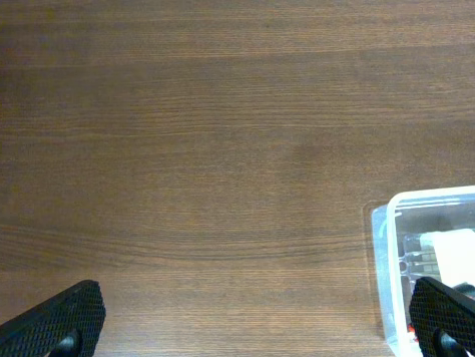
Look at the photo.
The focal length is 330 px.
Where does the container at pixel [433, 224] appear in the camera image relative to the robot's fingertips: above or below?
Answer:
above
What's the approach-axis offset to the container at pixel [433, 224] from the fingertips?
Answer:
approximately 263 mm
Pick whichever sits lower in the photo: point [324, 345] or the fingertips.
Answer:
point [324, 345]
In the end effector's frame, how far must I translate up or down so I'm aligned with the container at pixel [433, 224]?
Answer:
down 149 mm
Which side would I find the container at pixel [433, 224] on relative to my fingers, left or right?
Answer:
right
